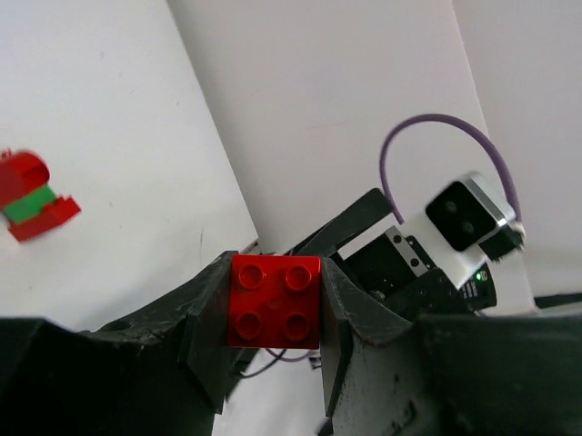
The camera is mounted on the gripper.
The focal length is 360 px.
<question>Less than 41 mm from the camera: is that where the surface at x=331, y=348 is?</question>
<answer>no</answer>
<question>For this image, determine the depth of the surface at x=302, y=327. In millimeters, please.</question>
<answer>126 mm</answer>
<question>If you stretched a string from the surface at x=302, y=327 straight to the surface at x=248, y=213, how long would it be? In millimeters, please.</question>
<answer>756 mm</answer>
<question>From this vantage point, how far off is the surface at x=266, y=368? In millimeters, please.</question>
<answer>707 mm</answer>
